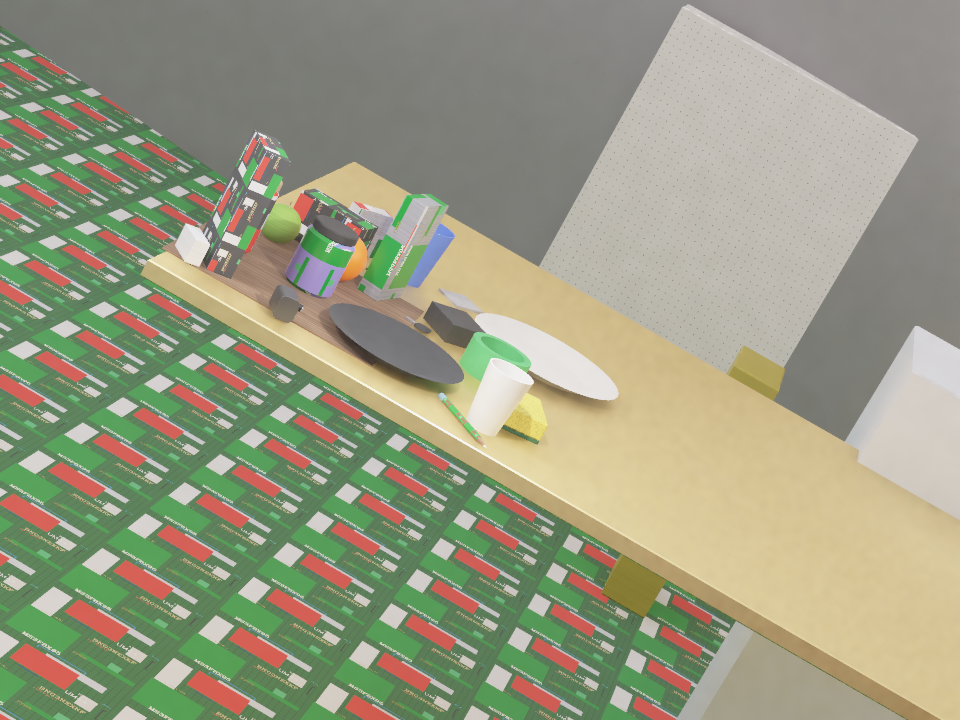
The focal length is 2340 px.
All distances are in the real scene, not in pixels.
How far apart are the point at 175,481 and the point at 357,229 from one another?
1.44 m

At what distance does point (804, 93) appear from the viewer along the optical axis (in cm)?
646.1

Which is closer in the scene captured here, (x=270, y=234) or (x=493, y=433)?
(x=493, y=433)

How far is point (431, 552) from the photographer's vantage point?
533.1cm

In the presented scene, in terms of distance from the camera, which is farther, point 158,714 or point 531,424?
point 158,714

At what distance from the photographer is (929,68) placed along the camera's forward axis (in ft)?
21.01

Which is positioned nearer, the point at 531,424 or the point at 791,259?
the point at 531,424

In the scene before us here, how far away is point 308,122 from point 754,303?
1.55m

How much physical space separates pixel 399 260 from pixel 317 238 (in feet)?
0.66

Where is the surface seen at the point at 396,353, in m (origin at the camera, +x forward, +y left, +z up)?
(3.427, 0.123, 0.010)

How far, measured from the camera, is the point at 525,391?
3.30m

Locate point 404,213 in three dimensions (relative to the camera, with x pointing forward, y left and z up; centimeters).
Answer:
(360.4, 11.7, 22.6)

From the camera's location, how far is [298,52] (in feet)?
23.64

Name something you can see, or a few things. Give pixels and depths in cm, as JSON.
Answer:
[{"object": "charger", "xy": [284, 303], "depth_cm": 329.9}, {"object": "box", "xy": [451, 324], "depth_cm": 362.3}]

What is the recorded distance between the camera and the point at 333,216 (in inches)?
145.41

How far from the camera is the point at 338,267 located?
3479 mm

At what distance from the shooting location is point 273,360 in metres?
5.99

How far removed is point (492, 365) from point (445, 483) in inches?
99.63
